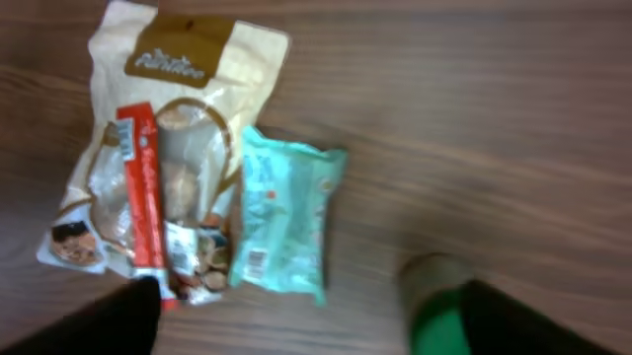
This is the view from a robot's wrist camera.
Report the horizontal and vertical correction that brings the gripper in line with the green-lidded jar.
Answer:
7.0 cm to the right and 6.6 cm down.
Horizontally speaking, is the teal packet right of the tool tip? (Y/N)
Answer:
N.
